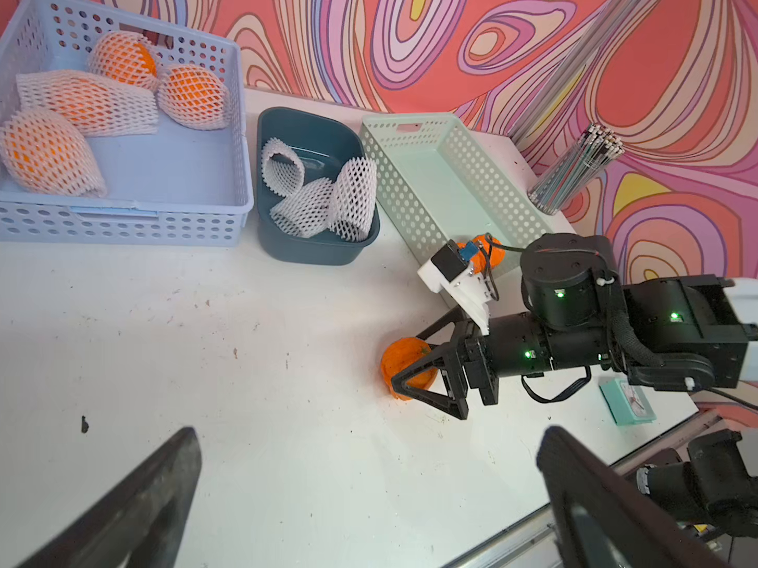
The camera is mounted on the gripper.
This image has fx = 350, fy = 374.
1. Along the direction of approach, how far does the dark teal bin @ (310, 251) lie ahead of the tips? Use a full sentence.
The remaining forward travel before the fingers are even with the dark teal bin @ (310, 251) is 32 cm.
2. Is the dark teal bin @ (310, 251) located at the right of the gripper, in this picture? (yes/no)
no
